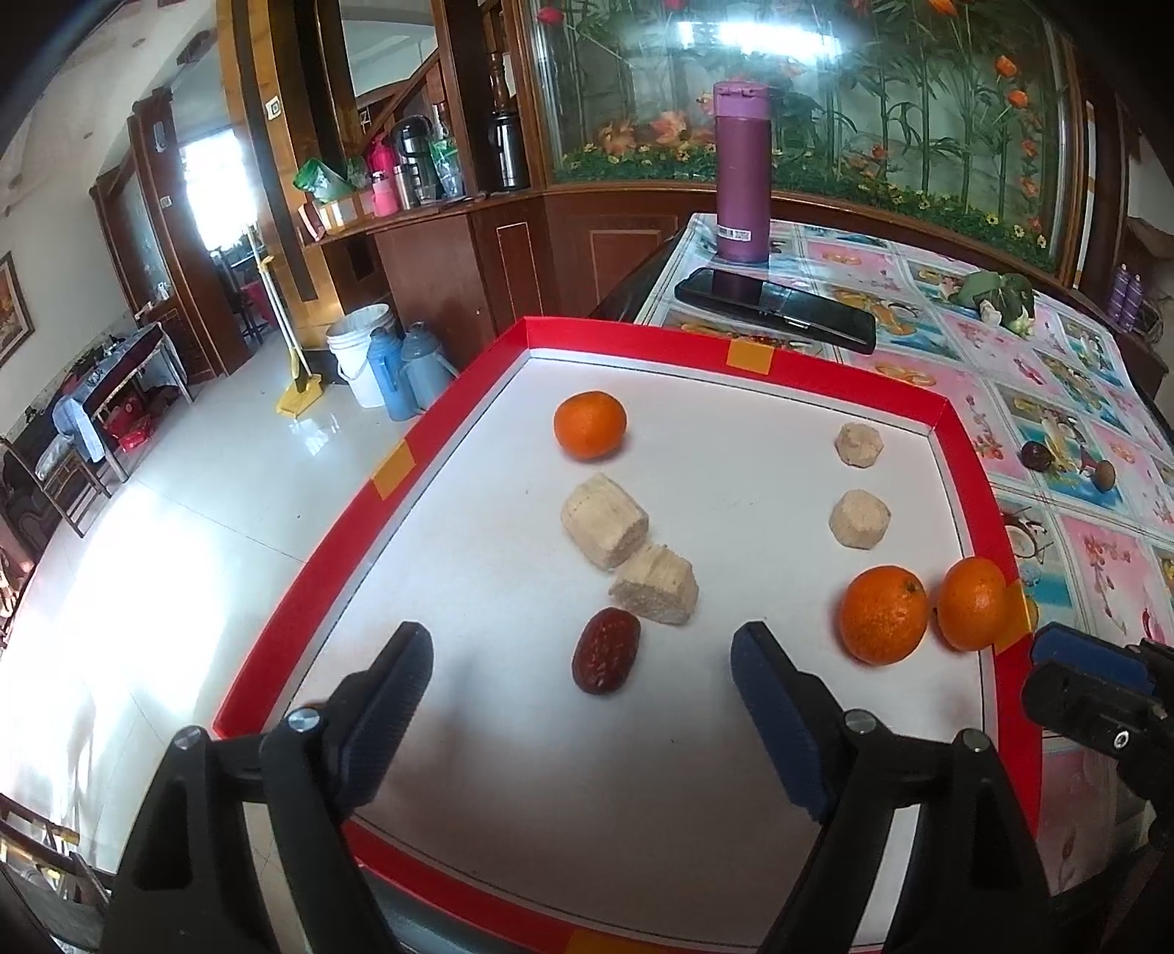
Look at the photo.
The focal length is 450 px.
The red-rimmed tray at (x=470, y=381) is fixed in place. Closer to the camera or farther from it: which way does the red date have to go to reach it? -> farther
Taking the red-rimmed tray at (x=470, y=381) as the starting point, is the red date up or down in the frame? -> down
